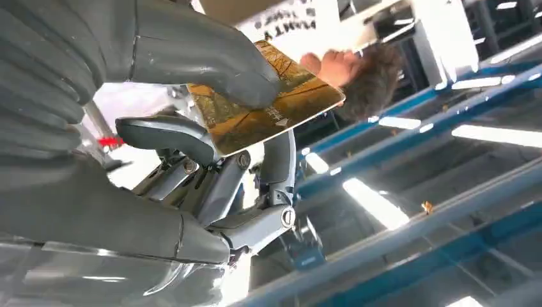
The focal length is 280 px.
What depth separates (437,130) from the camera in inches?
163.44

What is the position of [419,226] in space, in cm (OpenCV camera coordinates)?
(122.6, 59.1, 227.7)

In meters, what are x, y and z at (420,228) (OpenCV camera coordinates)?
(1.239, 0.608, 2.281)

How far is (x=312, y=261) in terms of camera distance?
2.26 metres

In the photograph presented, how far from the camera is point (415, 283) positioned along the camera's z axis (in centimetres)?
207.5

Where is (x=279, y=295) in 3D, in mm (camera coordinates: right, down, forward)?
(69, 1215, 2394)

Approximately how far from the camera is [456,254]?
203.7cm

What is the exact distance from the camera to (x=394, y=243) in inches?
90.87

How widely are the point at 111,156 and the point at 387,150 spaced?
374.8 centimetres

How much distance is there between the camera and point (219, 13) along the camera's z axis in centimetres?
26.9

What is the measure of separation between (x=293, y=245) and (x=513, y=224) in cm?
163.1

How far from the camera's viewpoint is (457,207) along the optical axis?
7.356 ft

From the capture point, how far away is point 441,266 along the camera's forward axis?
2051 mm

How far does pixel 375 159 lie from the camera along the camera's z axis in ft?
13.75
